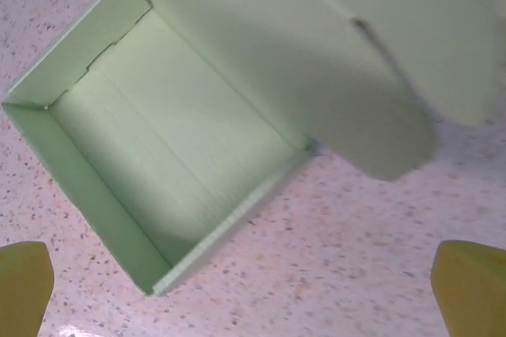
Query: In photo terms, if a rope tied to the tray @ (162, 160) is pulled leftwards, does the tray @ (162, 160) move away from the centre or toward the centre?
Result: away from the centre
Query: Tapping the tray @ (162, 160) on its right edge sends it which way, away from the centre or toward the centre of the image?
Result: away from the centre
